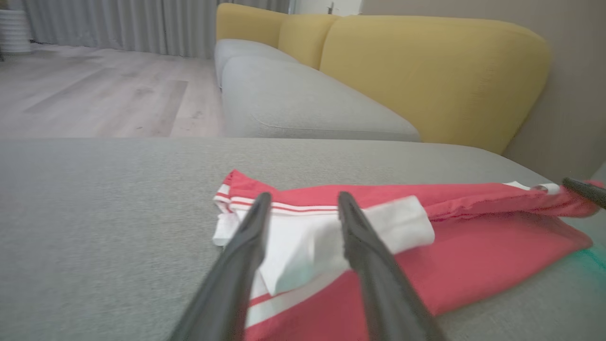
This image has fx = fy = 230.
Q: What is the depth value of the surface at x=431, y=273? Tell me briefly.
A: Around 18.3 cm.
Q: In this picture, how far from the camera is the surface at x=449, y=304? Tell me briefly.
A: 16.5 cm from the camera.
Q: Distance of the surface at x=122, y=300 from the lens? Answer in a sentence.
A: It's 13.7 cm away.
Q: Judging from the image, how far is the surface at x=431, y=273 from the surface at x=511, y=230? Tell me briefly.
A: About 14.3 cm, straight-line.
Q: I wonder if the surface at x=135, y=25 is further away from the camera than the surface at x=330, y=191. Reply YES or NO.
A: YES
